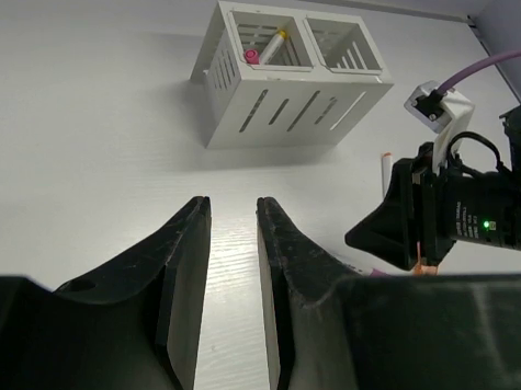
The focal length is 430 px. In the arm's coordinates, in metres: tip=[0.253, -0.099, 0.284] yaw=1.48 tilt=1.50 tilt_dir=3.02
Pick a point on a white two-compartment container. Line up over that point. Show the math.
White two-compartment container: pixel (327, 77)
Going straight down, the gripper lands at: (138, 350)
Error right in the picture: about 0.142 m
Error up in the picture: about 0.247 m
Picture right, in the arm's axes = (cos(yaw), sin(yaw)) = (cos(1.48), sin(1.48)) = (0.091, 0.996)
Picture up, in the arm's axes = (-sin(yaw), cos(yaw)) = (-0.996, 0.091)
Move = error right * picture right + error up * picture up = 0.142 * (0.091, 0.996) + 0.247 * (-0.996, 0.091) = (-0.233, 0.164) m
Goal = tip + move = (0.253, -0.099) + (-0.233, 0.164) = (0.020, 0.065) m
Length of the move = sqrt((-0.233)^2 + 0.164^2) = 0.285 m
Lined up before the move (within 0.02 m)? 0.285 >= 0.02, so no
